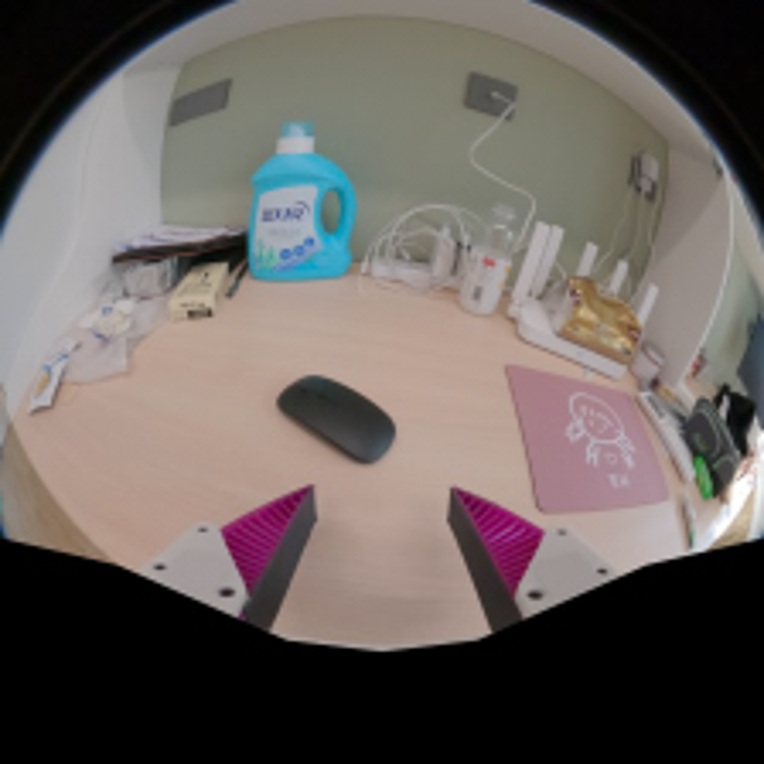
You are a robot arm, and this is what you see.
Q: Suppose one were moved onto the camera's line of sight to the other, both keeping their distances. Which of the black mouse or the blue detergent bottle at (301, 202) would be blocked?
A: the blue detergent bottle
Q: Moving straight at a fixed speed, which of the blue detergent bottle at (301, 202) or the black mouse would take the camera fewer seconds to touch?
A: the black mouse
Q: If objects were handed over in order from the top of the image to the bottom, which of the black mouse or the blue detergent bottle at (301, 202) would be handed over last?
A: the black mouse
